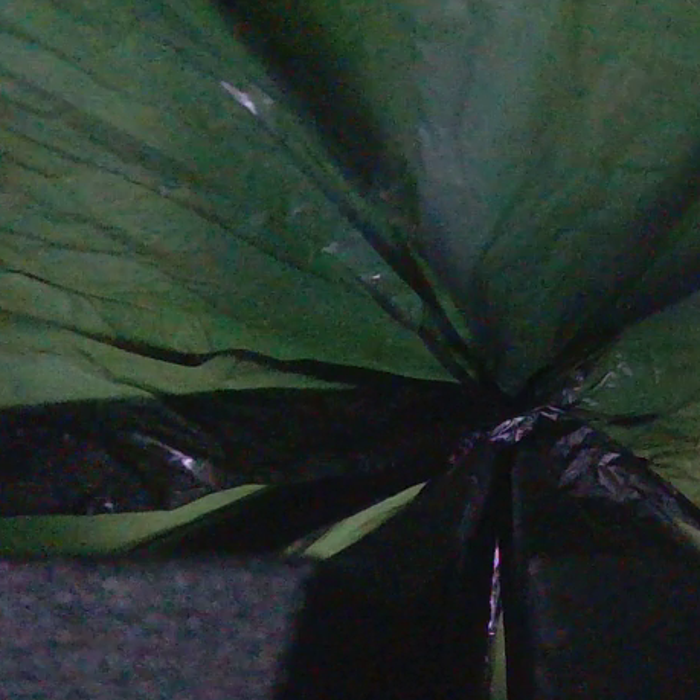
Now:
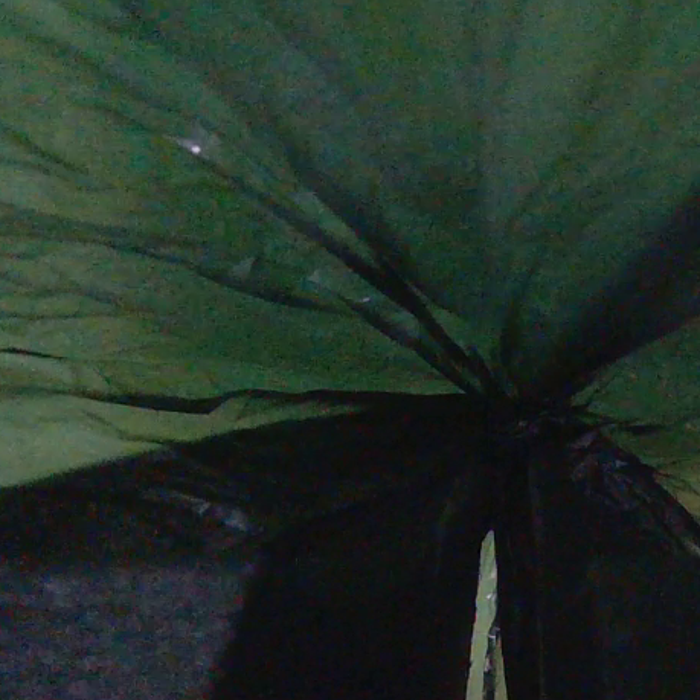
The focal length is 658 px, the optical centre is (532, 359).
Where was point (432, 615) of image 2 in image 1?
on the gripper
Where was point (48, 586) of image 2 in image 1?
on the gripper
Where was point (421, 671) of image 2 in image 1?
on the gripper
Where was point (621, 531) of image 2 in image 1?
on the gripper
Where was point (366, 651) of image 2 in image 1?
on the gripper
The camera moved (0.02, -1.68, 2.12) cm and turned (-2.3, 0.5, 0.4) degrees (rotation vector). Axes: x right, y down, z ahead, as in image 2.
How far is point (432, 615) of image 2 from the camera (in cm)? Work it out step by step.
Same point in image 1: it moves with the camera, so can't triangulate
Depth ≈ 7.5 cm
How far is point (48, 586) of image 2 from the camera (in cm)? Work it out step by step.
Same point in image 1: it moves with the camera, so can't triangulate
Depth ≈ 3.3 cm
